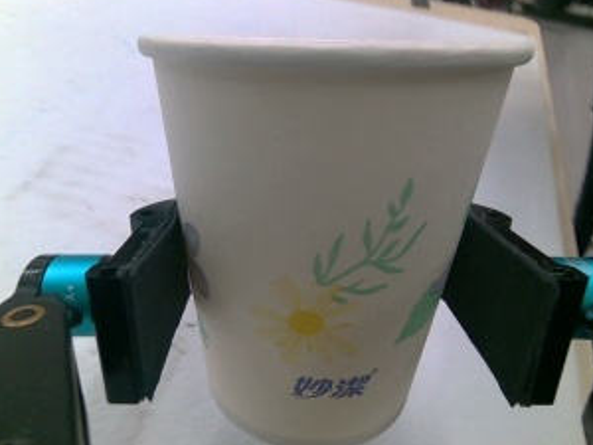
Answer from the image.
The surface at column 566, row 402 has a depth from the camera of 6.2 inches.
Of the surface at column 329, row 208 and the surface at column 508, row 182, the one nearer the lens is the surface at column 329, row 208.
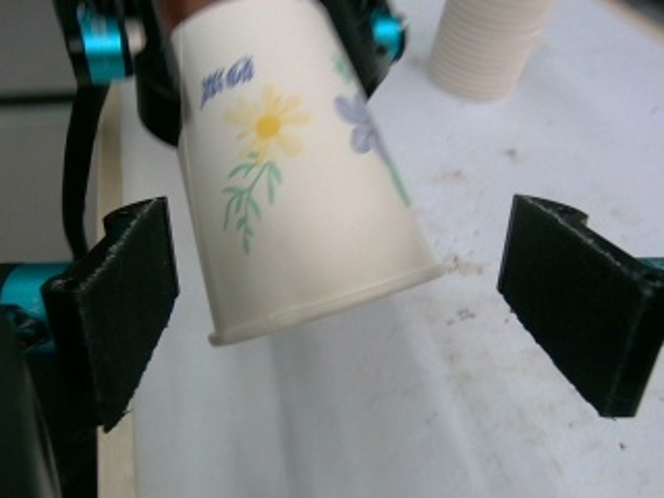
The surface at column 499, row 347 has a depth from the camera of 8.8 inches.
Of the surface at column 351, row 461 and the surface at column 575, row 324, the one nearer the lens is the surface at column 575, row 324.
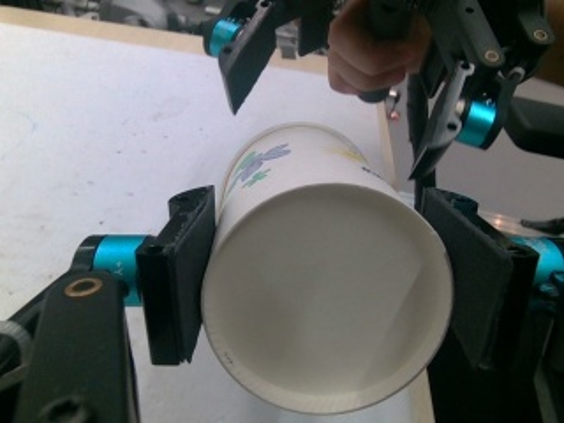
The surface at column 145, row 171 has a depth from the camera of 11.8 inches.
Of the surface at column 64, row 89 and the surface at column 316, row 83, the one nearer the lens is the surface at column 64, row 89.
